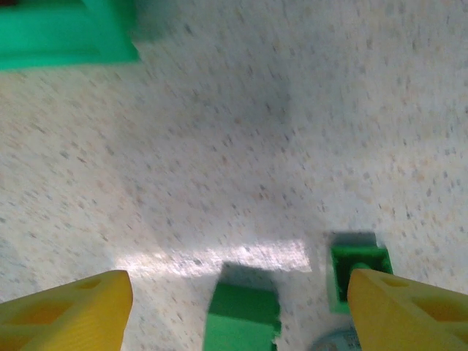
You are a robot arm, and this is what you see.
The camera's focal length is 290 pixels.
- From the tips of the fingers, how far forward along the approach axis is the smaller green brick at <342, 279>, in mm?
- About 52 millimetres.
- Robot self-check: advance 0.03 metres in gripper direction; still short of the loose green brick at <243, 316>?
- yes
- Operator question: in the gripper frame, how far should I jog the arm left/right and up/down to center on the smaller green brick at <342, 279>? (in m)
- You'd move 0.059 metres to the right and 0.051 metres down.
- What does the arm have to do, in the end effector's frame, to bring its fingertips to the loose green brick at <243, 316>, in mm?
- In the end effector's own frame, reaching the loose green brick at <243, 316> takes a move of 3 millimetres to the right, 68 millimetres down and 41 millimetres forward.
